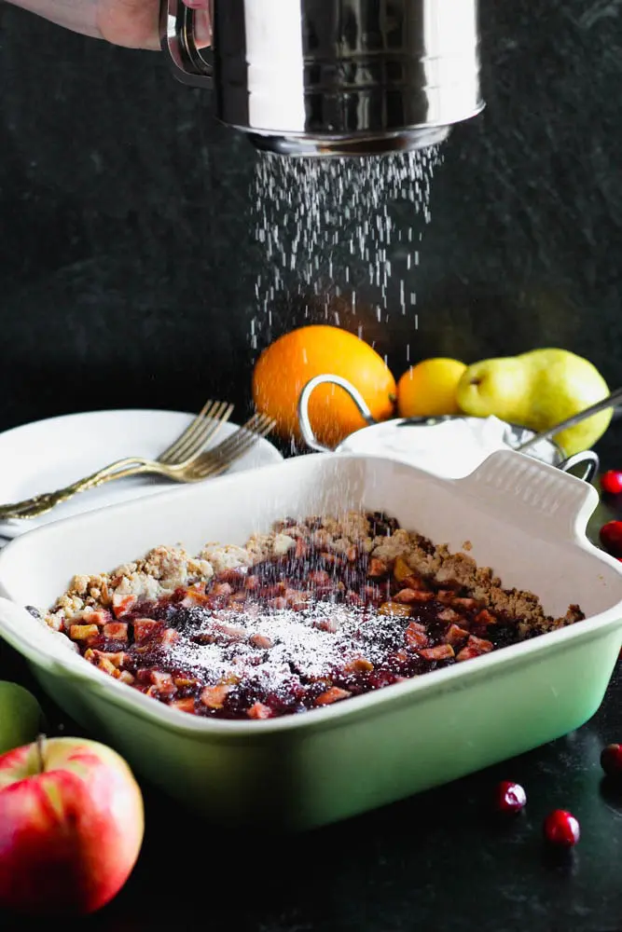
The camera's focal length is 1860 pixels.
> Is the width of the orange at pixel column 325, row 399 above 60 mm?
yes
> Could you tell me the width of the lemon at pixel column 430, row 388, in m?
0.050 m
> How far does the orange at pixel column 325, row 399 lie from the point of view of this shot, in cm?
110.7 cm
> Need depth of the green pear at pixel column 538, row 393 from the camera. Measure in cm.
110.5 cm
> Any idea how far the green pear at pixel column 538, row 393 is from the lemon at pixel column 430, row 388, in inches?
2.6 in
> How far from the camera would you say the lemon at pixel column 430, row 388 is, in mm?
1128 mm
